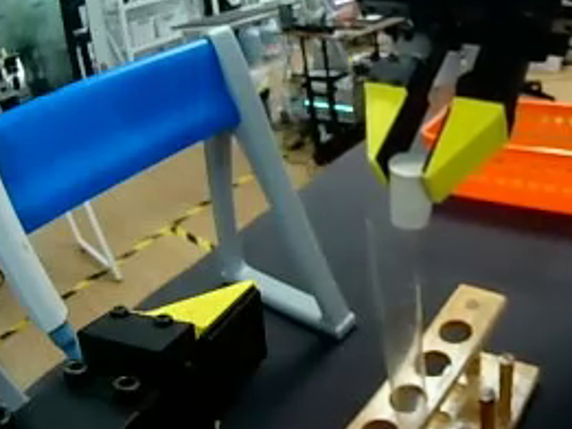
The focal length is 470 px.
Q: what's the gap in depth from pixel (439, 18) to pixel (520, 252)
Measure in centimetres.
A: Pixel (520, 252) is farther by 24.5 cm.
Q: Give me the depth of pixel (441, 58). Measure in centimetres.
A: About 20.2 cm.
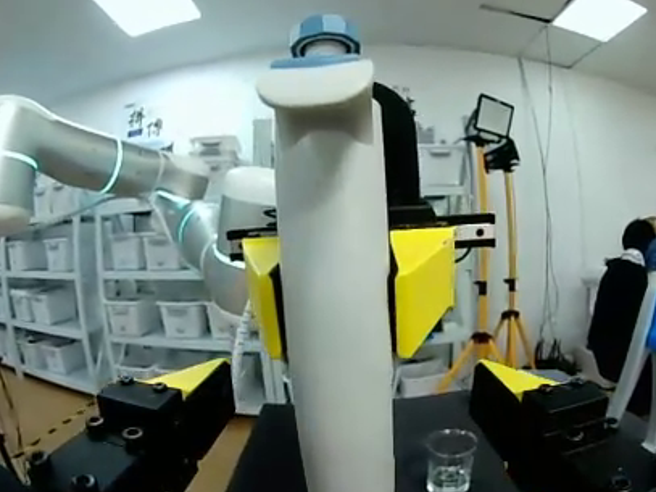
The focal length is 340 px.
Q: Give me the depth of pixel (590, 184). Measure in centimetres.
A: About 224.0 cm.
